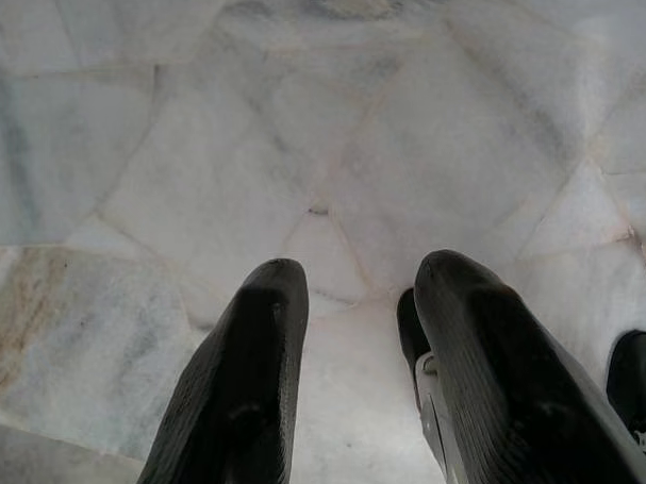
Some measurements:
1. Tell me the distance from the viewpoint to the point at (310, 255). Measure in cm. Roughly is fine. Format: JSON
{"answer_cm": 69}
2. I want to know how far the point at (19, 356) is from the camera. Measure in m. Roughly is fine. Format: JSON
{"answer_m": 0.76}
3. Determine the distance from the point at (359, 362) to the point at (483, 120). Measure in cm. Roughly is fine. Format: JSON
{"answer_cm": 42}
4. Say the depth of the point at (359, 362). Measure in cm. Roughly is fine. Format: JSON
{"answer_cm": 66}
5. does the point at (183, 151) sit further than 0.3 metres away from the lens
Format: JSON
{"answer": true}
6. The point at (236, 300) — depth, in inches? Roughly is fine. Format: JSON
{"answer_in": 3}
